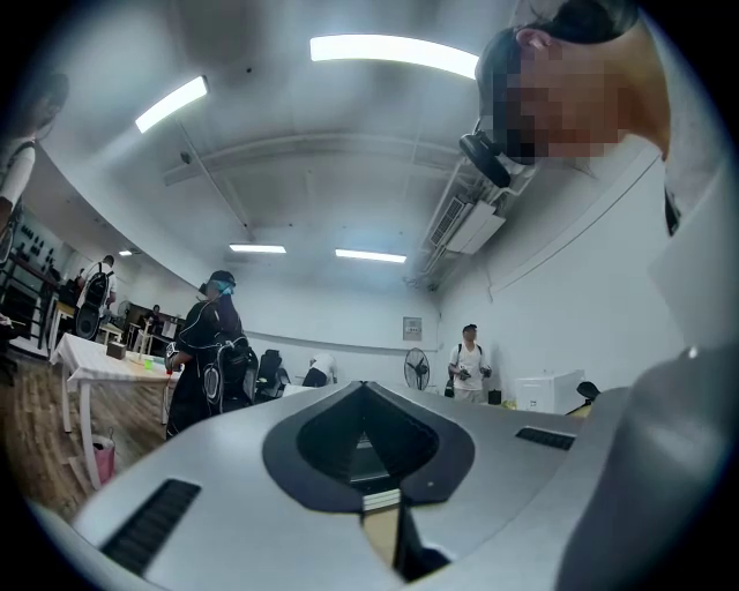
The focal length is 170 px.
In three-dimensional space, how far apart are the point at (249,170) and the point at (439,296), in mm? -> 4639 millimetres.
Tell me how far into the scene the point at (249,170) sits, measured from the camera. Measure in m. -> 1.936 metres.
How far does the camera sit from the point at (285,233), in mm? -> 3343 millimetres.
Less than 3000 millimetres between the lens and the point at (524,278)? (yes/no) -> Yes.
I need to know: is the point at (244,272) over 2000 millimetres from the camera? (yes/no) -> Yes.
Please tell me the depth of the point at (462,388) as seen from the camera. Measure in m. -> 1.979 metres.
